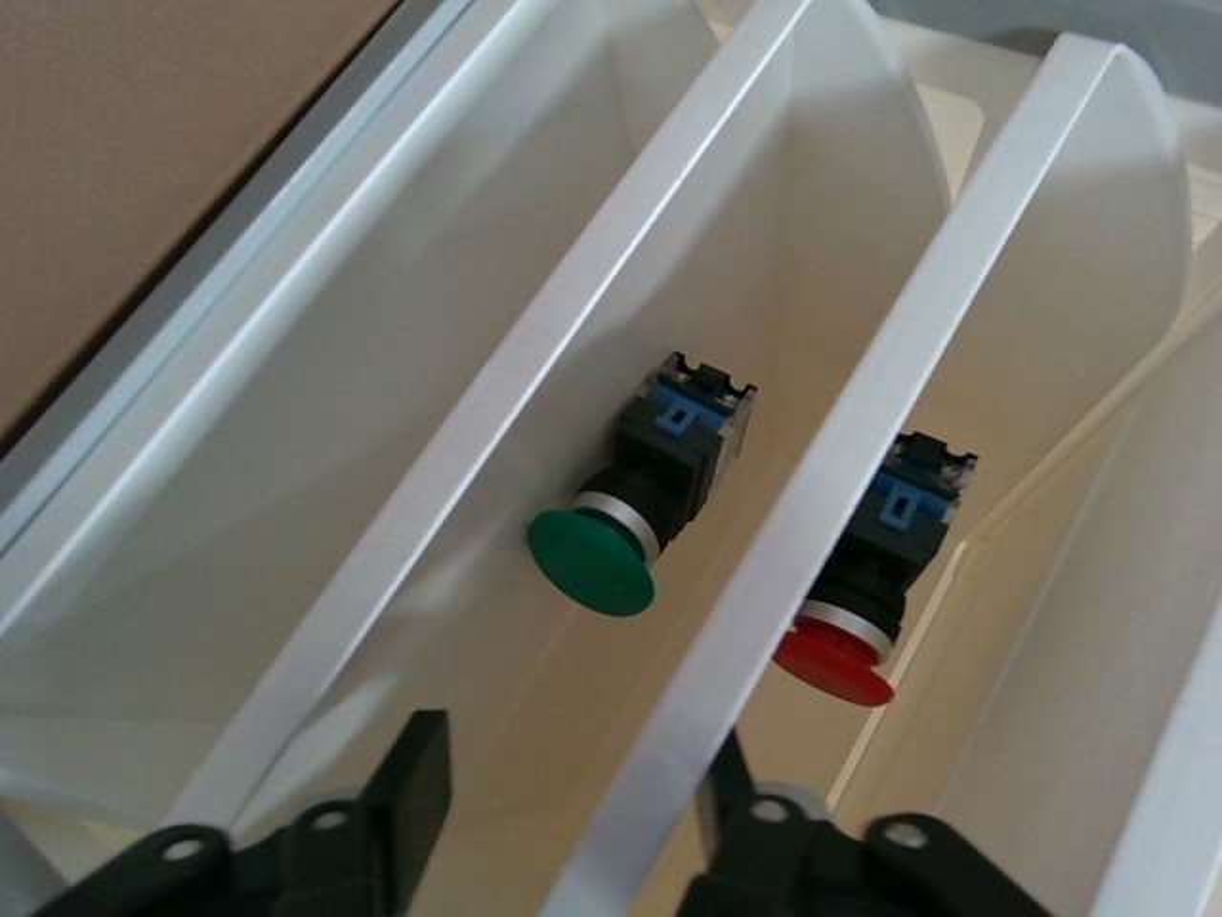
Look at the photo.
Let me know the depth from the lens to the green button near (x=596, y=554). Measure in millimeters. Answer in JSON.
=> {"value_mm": 195}
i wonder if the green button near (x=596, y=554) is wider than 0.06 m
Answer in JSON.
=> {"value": false}
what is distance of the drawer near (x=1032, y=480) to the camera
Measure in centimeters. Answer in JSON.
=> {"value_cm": 30.7}
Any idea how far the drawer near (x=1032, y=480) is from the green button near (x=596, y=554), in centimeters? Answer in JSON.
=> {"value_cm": 21.2}
